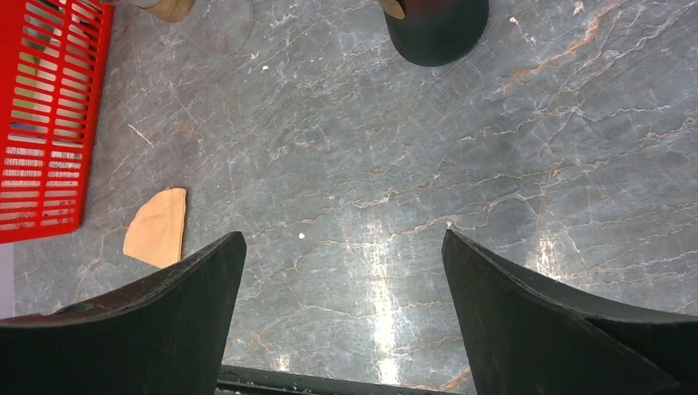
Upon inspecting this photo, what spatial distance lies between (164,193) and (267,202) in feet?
0.557

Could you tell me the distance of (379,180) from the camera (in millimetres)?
353

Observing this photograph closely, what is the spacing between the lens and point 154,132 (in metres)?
0.500

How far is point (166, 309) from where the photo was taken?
0.085m

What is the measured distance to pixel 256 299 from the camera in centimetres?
41.2

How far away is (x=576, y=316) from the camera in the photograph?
0.064 m

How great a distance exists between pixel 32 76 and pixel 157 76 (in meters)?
0.151

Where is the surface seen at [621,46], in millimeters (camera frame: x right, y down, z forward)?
(212, -118, 273)

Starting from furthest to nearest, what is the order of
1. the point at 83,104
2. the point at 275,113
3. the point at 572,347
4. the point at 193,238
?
the point at 83,104, the point at 193,238, the point at 275,113, the point at 572,347

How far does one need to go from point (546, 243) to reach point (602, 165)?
0.243ft

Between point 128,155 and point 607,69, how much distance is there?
58.4 centimetres

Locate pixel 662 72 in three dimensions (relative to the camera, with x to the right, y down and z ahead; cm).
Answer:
(23.4, -9.3, 26.2)

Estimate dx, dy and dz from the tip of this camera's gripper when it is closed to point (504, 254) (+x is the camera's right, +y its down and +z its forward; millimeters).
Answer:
(137, 31, 153)

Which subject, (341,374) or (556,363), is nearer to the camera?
(556,363)

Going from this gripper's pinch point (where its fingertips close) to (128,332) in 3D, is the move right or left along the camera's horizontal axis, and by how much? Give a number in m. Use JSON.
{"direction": "left", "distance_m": 0.042}

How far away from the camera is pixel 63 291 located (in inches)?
22.91

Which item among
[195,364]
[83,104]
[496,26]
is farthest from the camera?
[83,104]

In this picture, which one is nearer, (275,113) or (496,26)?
(496,26)

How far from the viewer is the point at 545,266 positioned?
28.9cm

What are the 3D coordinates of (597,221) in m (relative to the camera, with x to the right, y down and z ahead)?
(0.196, 0.018, 0.275)

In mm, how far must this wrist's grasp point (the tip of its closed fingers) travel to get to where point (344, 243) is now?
219

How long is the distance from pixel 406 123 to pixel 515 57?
10.9 cm

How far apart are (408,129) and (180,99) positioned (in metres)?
0.324

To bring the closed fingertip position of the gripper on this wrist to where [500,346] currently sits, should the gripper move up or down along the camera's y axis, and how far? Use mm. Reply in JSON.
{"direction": "down", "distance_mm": 23}

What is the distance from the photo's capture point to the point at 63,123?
50.9 centimetres

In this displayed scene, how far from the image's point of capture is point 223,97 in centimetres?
44.6

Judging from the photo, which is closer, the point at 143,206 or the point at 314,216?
the point at 314,216
